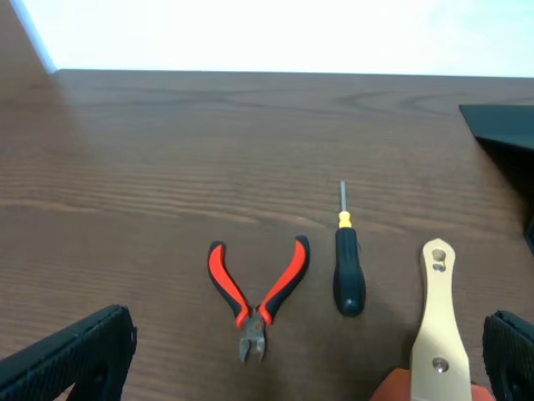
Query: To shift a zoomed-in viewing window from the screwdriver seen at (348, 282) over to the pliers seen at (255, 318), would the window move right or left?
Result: left
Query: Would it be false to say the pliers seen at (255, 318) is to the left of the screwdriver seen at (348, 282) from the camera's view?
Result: no
